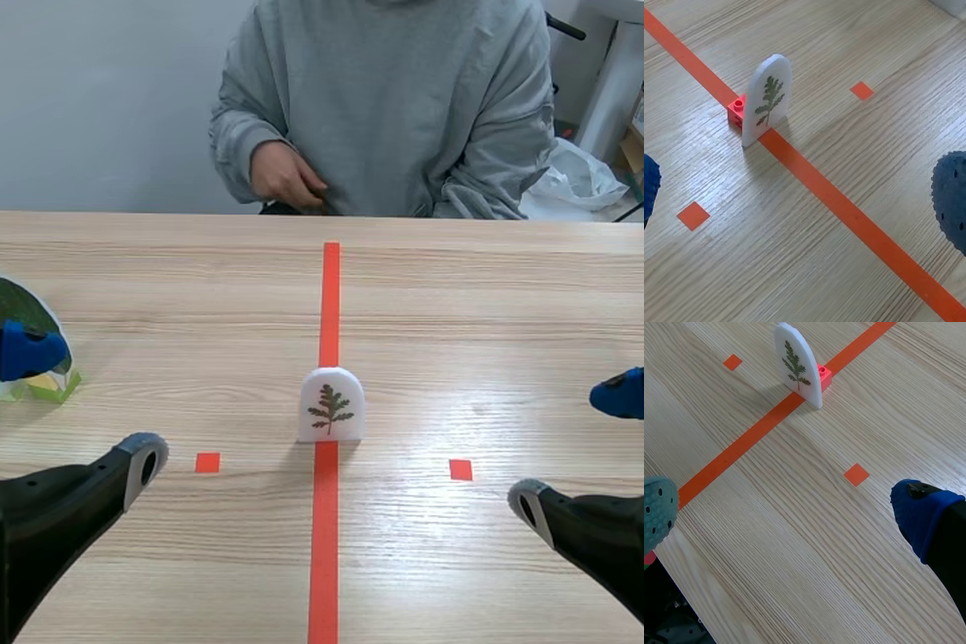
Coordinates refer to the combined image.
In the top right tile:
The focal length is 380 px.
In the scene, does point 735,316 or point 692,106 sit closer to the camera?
point 735,316

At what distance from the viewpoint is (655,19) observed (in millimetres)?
425

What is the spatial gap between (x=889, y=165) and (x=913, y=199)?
0.037 meters

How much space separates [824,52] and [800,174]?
0.527ft

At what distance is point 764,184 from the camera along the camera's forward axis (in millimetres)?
338

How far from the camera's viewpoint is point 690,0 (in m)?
0.449

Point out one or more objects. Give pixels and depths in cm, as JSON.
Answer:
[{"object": "leaf card", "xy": [768, 98], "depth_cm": 32.3}, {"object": "counter", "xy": [917, 136], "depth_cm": 39.0}]

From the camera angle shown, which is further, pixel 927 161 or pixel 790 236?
pixel 927 161

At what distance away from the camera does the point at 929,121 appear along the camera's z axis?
1.317ft

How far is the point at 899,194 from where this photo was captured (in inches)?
13.89

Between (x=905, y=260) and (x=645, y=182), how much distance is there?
264 mm

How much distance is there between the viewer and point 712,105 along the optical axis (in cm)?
37.3

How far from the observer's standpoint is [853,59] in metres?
0.433

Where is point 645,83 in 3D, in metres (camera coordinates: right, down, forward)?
(-0.163, -0.080, 0.376)

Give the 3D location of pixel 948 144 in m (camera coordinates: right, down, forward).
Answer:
(0.140, -0.016, 0.390)

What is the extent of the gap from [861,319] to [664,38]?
0.345 meters

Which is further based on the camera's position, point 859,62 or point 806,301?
point 859,62

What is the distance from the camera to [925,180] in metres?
0.364
